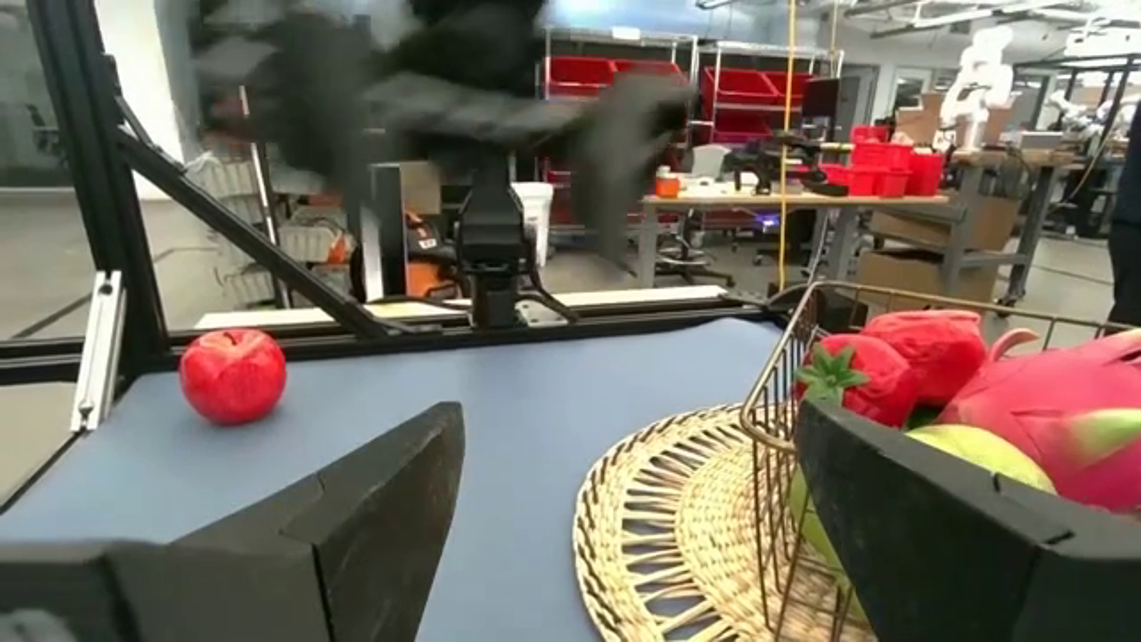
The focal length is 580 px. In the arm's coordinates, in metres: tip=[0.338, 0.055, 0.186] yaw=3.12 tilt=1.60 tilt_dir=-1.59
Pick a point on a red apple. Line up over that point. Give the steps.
Red apple: pixel (234, 377)
Spot straight below the gripper: below the picture
Gap right in the picture ~ -0.279 m
Gap up in the picture ~ 0.312 m
Picture right, in the arm's axes = (cos(yaw), sin(yaw)) = (cos(3.12), sin(3.12)) = (-1.000, 0.022)
Picture up, in the arm's axes = (-sin(yaw), cos(yaw)) = (-0.022, -1.000)
Move = gap right * picture right + gap up * picture up = -0.279 * (-1.000, 0.022) + 0.312 * (-0.022, -1.000) = (0.272, -0.318) m
Target = tip + move = (0.338, 0.055) + (0.272, -0.318) = (0.610, -0.263) m
Length of the move = sqrt(0.272**2 + (-0.318)**2) = 0.418 m
Lined up before the move (within 0.02 m)? 0.418 >= 0.02, so no
